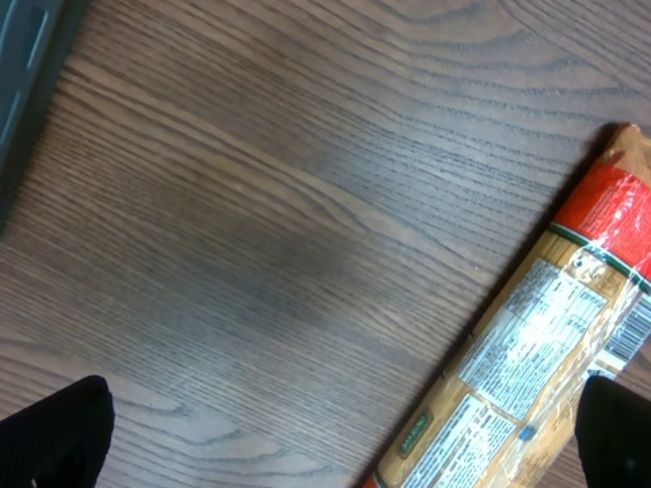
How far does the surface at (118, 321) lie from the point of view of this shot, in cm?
approximately 26.4 centimeters
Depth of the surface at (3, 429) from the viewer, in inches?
approximately 2.8 inches
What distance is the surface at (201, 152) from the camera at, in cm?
approximately 24.5 centimeters
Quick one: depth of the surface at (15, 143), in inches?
approximately 8.6 inches
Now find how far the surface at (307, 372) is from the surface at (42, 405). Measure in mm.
approximately 202 millimeters
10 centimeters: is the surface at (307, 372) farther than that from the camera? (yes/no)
yes
